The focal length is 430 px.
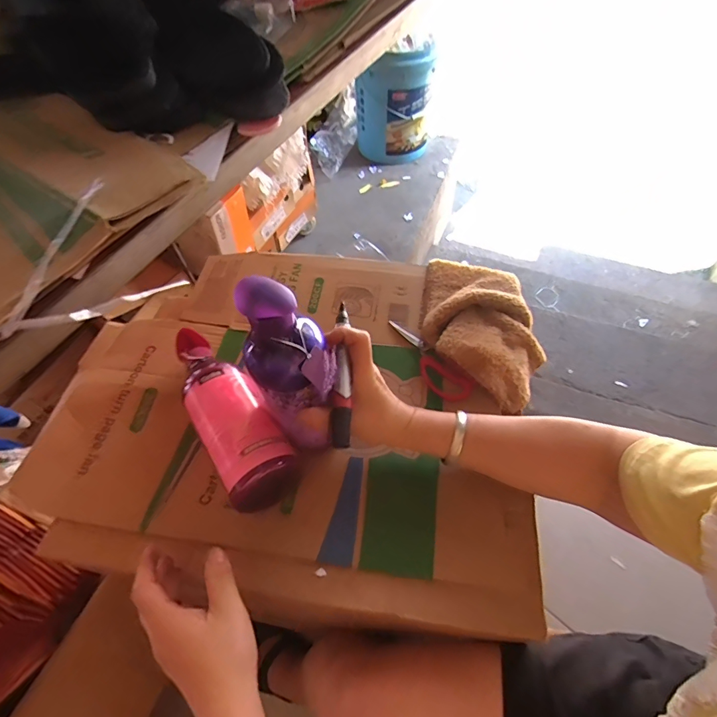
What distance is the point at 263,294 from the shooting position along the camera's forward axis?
33.6cm

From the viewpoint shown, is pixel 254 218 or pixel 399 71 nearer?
pixel 254 218

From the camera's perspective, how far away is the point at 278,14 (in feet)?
1.464

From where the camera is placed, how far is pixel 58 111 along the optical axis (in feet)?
1.145

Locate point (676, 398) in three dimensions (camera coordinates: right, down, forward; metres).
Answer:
(0.775, 0.097, 1.042)

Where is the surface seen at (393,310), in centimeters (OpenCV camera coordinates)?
(4.9, -6.7, 59.6)

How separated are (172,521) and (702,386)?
3.942 ft

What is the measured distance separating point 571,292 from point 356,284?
115.6cm

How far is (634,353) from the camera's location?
1.111m

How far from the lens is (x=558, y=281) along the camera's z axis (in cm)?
149.6

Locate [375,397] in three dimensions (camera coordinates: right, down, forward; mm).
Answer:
(16, 39, 425)

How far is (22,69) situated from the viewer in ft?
1.228

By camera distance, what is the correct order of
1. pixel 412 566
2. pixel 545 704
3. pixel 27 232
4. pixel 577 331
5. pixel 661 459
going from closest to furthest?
pixel 27 232 → pixel 661 459 → pixel 545 704 → pixel 412 566 → pixel 577 331

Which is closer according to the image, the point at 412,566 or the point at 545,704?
the point at 545,704

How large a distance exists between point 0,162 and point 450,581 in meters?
0.500

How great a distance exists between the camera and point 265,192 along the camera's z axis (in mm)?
951

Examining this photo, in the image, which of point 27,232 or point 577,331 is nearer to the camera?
point 27,232

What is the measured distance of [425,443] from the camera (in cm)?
42.7

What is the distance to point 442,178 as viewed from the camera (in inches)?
59.31

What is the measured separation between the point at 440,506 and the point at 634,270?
1782 mm

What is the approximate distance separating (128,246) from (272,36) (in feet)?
0.932

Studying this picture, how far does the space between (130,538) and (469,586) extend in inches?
13.31

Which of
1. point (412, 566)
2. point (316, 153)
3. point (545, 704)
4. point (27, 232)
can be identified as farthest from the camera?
point (316, 153)
